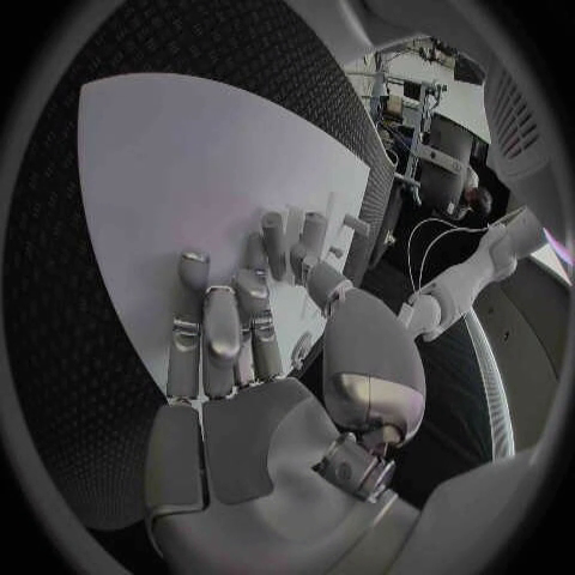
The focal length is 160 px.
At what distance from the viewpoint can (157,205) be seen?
6.8 centimetres

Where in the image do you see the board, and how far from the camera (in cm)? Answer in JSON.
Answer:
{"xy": [180, 168], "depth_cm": 6.9}

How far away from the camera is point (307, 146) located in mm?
131

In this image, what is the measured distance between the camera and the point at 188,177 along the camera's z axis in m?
0.07

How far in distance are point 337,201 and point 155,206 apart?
219 mm

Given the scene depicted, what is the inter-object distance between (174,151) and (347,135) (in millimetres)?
220

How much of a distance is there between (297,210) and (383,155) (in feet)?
1.29

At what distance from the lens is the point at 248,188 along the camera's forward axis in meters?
0.11

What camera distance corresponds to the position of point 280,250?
134mm

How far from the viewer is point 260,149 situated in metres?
0.10

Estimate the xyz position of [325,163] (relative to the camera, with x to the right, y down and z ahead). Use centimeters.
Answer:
(4.8, -11.3, 16.0)

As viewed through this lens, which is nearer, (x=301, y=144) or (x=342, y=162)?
(x=301, y=144)

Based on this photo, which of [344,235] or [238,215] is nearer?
[238,215]

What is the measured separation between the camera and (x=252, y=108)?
8.1 cm

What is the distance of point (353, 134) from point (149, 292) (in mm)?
289

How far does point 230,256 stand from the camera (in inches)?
4.75

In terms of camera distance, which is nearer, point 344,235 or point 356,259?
point 344,235

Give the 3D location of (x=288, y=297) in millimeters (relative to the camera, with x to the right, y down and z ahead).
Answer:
(6, 11, 214)
